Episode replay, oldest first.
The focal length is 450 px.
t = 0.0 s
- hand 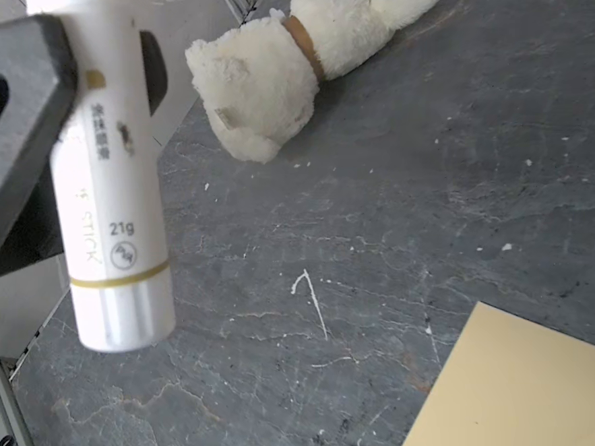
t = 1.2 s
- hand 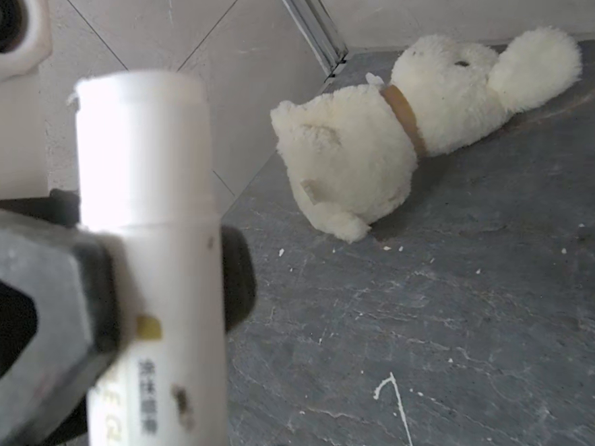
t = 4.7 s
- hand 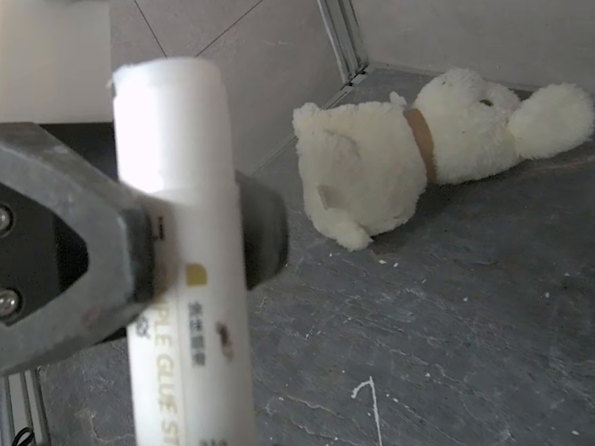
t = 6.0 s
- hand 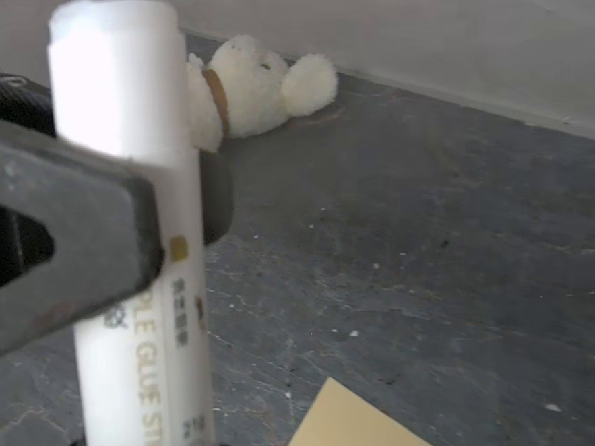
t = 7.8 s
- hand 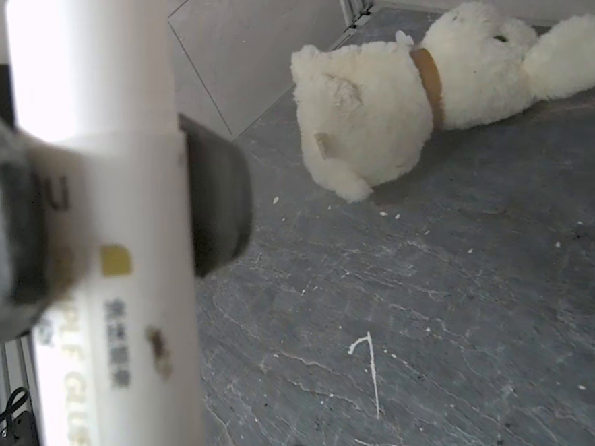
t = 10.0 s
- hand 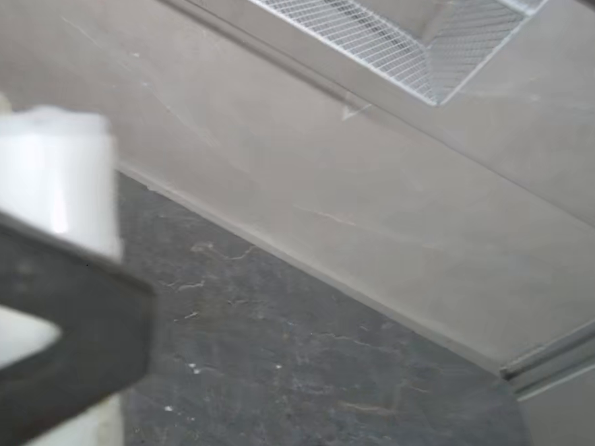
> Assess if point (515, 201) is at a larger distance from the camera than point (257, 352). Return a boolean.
True
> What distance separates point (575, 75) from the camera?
Estimated at 0.549 m.
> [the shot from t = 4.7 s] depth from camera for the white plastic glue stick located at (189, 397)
Looks like 0.077 m.
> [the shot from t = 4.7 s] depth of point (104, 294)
0.074 m, roughly.
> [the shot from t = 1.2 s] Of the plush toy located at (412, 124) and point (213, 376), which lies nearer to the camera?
Point (213, 376) is closer.
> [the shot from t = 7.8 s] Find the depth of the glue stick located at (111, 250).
About 0.050 m.
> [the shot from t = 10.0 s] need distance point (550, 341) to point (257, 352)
roughly 0.465 m
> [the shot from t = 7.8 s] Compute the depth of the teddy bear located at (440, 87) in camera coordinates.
Around 0.493 m.
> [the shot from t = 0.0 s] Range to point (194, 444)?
0.409 m from the camera.
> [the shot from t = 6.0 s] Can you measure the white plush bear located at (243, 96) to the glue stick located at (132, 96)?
Roughly 0.470 m.
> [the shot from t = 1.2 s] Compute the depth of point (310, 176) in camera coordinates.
I'd say 0.484 m.
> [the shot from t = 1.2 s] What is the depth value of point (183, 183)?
0.065 m from the camera.
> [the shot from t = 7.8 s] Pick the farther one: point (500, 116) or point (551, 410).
Point (500, 116) is more distant.
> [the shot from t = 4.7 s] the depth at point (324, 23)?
Close to 0.811 m.
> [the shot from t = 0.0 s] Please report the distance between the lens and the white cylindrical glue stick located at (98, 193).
Roughly 0.087 m.
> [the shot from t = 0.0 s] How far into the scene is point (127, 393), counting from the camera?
Estimated at 0.472 m.
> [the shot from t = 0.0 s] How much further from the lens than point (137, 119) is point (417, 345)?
Just about 0.285 m.
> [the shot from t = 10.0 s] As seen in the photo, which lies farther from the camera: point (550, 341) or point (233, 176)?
Point (550, 341) is more distant.
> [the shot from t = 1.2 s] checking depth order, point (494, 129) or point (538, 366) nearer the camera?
It's point (538, 366).
